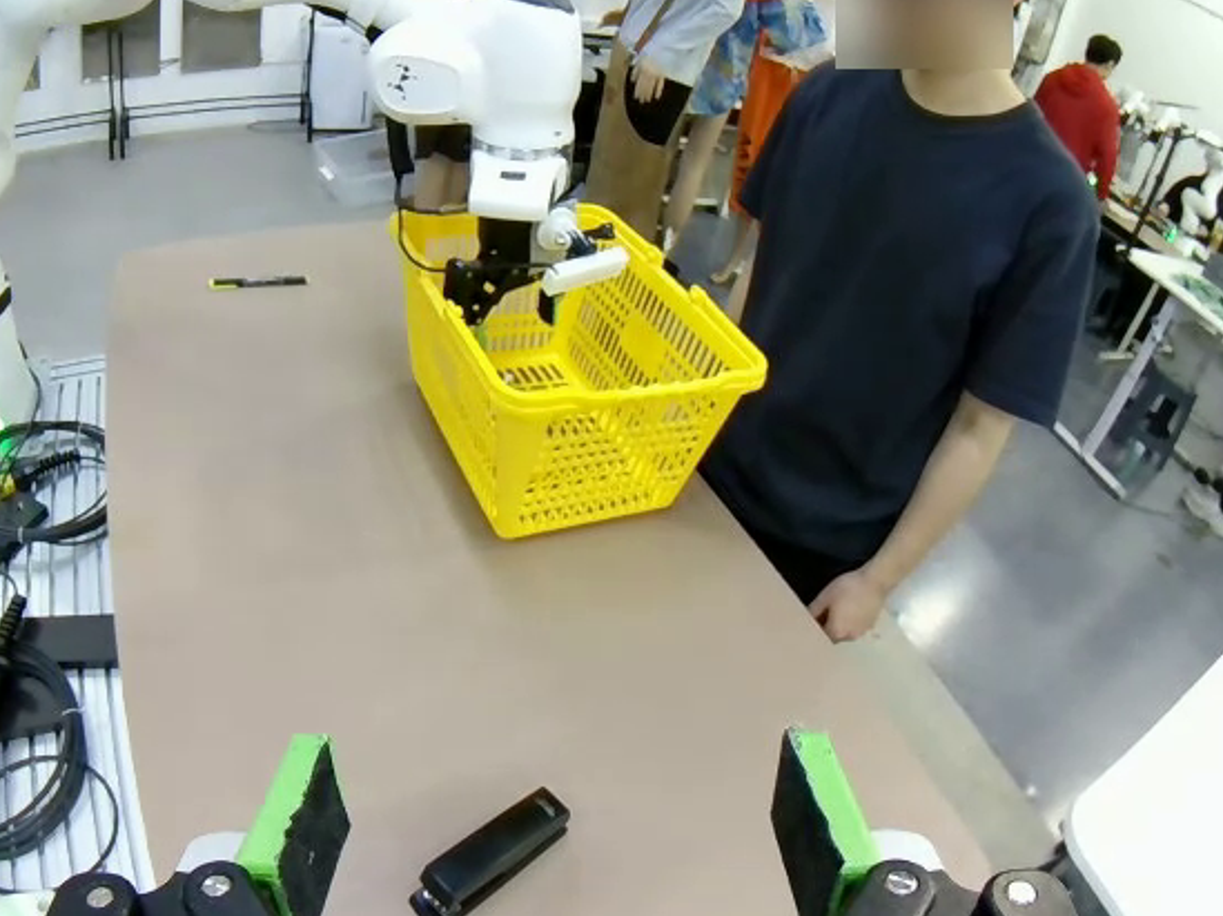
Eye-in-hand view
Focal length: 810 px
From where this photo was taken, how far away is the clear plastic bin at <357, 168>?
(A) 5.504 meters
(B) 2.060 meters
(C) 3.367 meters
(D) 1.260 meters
C
